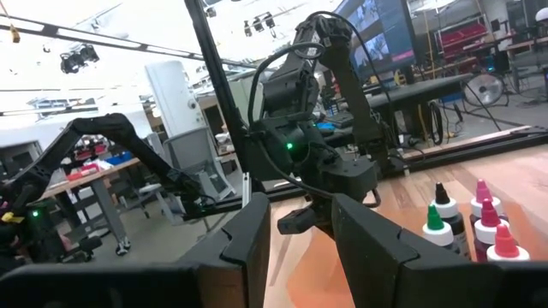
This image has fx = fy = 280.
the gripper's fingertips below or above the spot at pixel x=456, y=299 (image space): Above.
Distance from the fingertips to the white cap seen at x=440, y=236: 9 inches.
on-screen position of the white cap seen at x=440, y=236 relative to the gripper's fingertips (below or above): Below.
